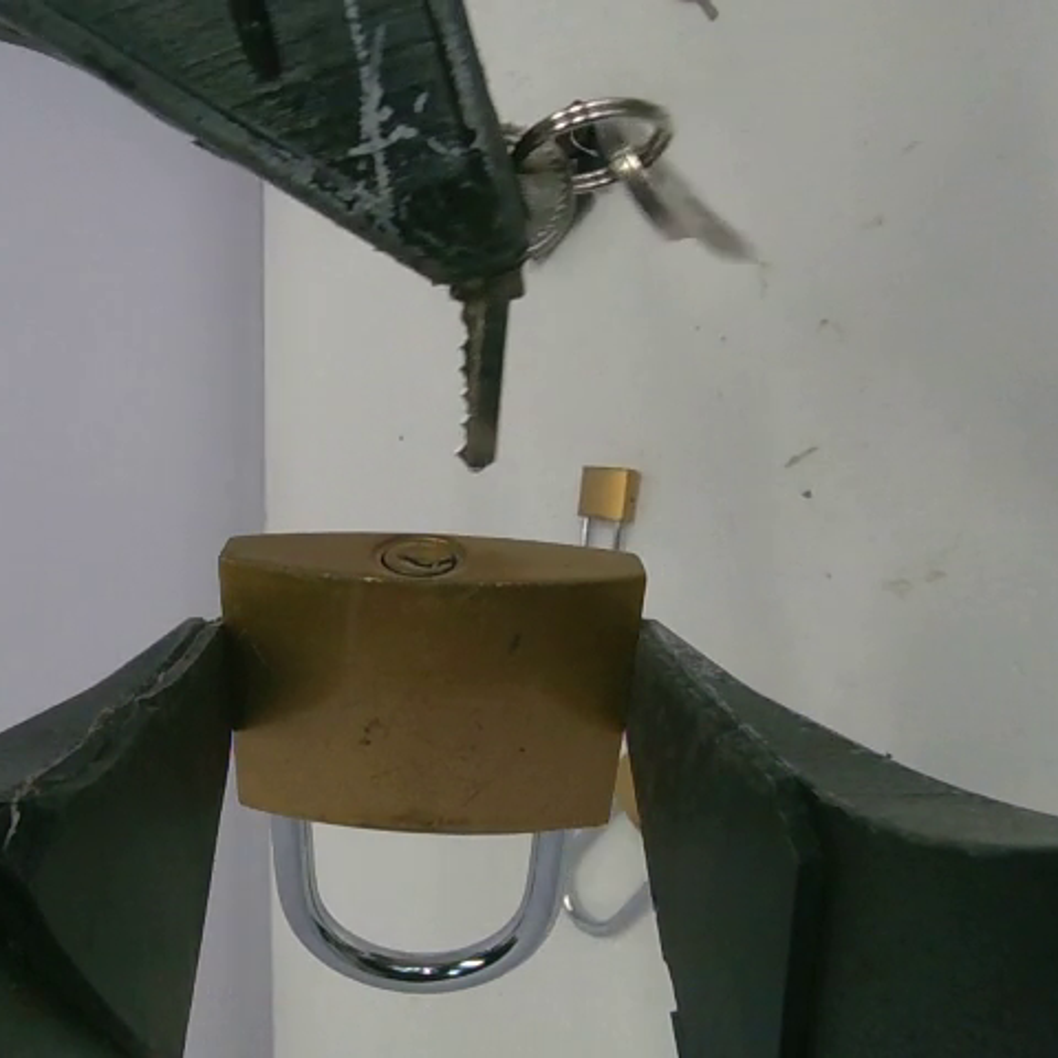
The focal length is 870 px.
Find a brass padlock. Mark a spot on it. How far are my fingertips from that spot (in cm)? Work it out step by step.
Where the fingertips would meet: pixel (433, 642), depth ≈ 14.9 cm
Brass padlock: pixel (435, 682), depth ≈ 13.2 cm
Forward = object depth − fingertip depth = 13.2 − 14.9 = -1.7 cm
Right of the fingertips ≈ 0.0 cm
Down from the fingertips ≈ 0.4 cm
Straight-line distance = √(forward² + right² + down²) = √((-1.7)² + 0.0² + 0.4²) = 1.7 cm
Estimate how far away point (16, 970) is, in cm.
6.9
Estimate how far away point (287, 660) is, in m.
0.13
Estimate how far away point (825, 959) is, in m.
0.07
